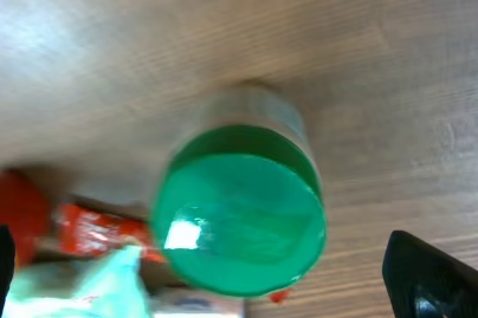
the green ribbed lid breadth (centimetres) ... 6.5
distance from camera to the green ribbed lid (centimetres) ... 14.0
